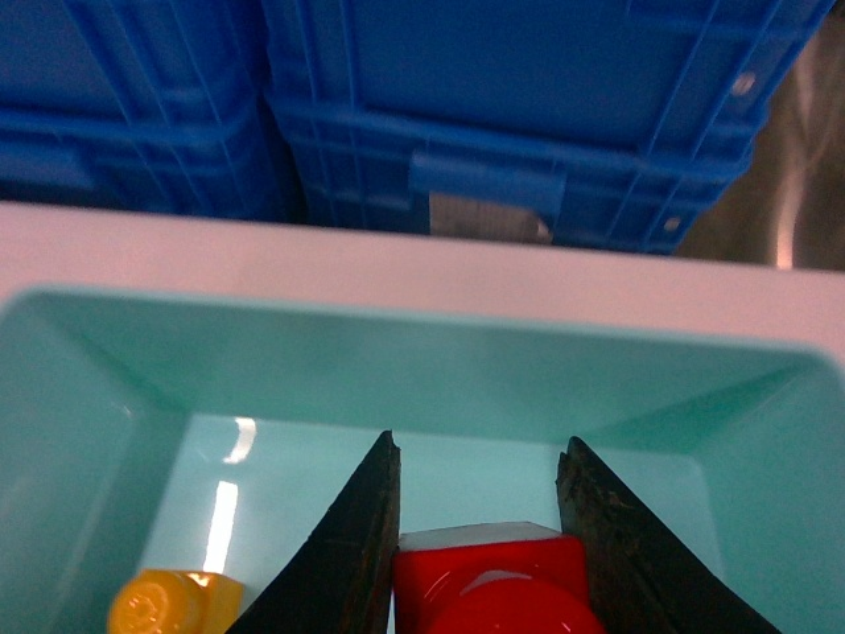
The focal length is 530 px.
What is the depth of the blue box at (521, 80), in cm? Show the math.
Actual size ≈ 29.3 cm
Edge pixels: (273, 80), (780, 80)
Size in pixels = 780 - 273 = 507 px
Depth = focal length × actual size / size in pixels = 530 × 29.3 / 507 = 30.6 cm
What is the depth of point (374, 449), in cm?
8.9
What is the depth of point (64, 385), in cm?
21.8
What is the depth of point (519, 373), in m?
0.216
